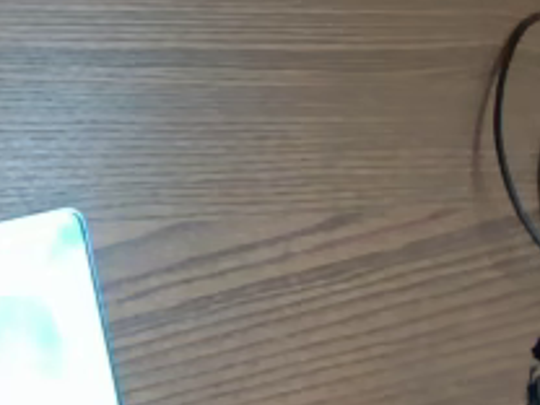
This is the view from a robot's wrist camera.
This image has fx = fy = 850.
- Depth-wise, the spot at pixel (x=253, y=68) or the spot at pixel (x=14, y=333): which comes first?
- The spot at pixel (x=14, y=333).
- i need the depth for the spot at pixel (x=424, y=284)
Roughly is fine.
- 52 cm.
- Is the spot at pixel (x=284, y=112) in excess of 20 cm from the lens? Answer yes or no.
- Yes.
